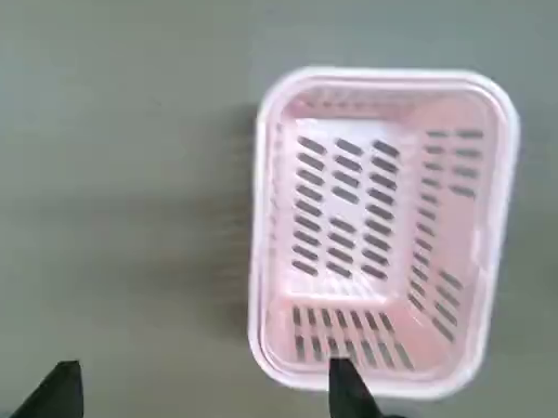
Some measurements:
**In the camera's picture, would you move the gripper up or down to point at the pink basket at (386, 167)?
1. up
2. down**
1.

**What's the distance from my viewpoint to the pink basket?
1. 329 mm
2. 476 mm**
2.

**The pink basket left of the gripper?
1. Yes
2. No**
2.

